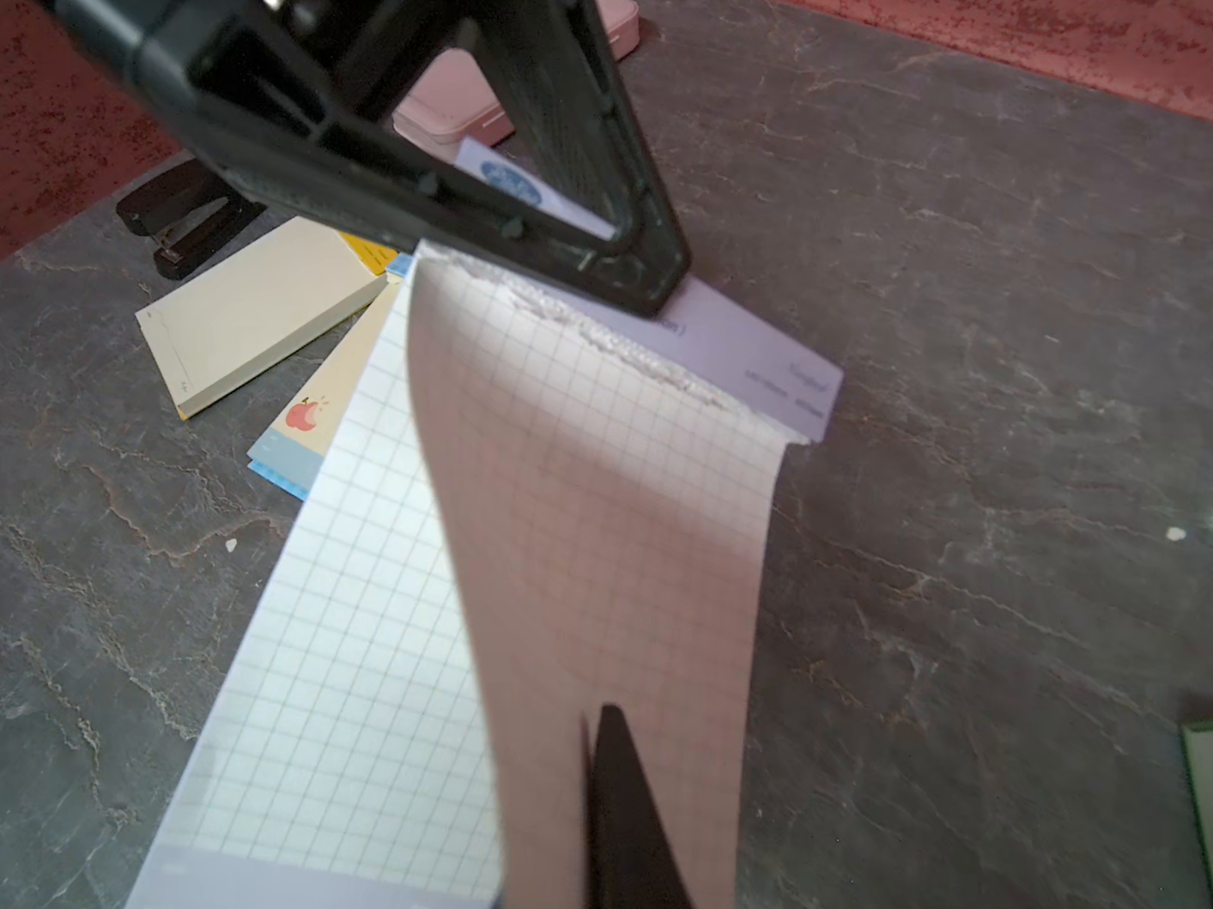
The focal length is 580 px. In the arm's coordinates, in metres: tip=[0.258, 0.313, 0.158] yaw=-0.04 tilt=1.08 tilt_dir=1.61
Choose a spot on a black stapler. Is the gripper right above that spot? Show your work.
Black stapler: pixel (182, 215)
Where the gripper would land: (638, 808)
Gap right in the image ≈ -0.281 m
Gap up in the image ≈ 0.300 m
Image right, in the arm's axes = (cos(yaw), sin(yaw)) = (cos(-0.04), sin(-0.04)) = (0.999, -0.040)
Image up, in the arm's axes = (-sin(yaw), cos(yaw)) = (0.040, 0.999)
Move = gap right × image right + gap up × image up = -0.281 × (0.999, -0.040) + 0.300 × (0.040, 0.999) = (-0.269, 0.311) m
New position = tip + move = (0.258, 0.313) + (-0.269, 0.311) = (-0.011, 0.624) m
Length of the move = √((-0.269)² + 0.311²) = 0.411 m
Lined up (within 0.02 m)? 0.411 ≥ 0.02, so no
